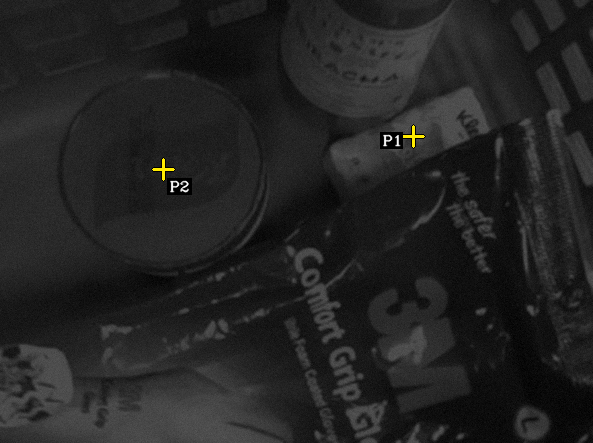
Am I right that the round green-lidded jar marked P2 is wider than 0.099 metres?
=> no
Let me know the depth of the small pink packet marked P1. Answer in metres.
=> 0.294 metres from the camera.
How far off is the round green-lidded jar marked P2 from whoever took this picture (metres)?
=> 0.215 metres, roughly.
